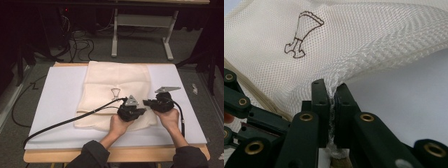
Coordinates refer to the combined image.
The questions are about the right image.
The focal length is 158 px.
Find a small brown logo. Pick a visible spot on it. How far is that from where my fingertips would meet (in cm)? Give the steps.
Where the fingertips would meet: at (326, 99), depth ~ 11.2 cm
Small brown logo: at (303, 32), depth ~ 25.3 cm
Ahead = object depth - fingertip depth = 25.3 - 11.2 = 14.1 cm
Right of the fingertips ~ -2.5 cm
Down from the fingertips ~ -9.6 cm
Distance = sqrt(ahead**2 + right**2 + down**2) = sqrt(14.1**2 + (-2.5)**2 + (-9.6)**2) = 17.2 cm
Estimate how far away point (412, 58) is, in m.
0.138
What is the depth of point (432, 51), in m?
0.141
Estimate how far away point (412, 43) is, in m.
0.132
